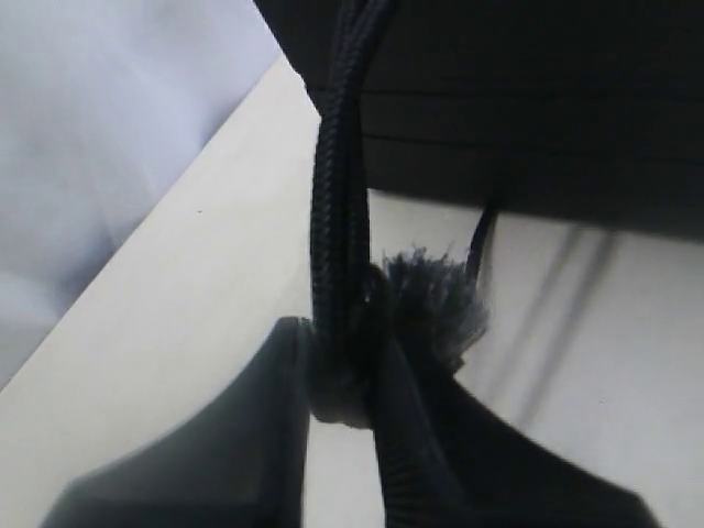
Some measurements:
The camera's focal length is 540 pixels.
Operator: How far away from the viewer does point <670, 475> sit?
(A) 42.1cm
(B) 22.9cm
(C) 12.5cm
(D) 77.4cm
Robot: B
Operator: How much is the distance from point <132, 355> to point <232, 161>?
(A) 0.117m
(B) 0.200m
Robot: B
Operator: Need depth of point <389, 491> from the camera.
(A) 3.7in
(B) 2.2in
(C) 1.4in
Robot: A
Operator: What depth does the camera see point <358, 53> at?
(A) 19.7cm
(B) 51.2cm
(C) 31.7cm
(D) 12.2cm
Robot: D
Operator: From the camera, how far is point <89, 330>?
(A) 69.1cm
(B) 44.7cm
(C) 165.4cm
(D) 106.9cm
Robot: B
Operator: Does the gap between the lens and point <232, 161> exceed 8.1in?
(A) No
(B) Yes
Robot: B
